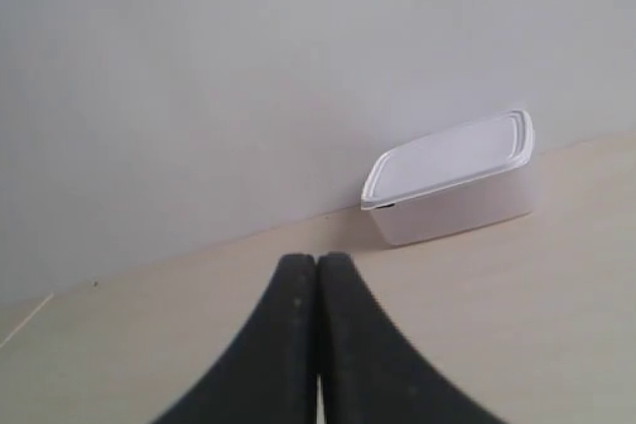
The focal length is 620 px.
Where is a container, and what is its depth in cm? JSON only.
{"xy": [454, 181], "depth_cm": 60.1}
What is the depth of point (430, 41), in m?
0.660
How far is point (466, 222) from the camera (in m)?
0.615
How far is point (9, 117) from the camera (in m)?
0.886
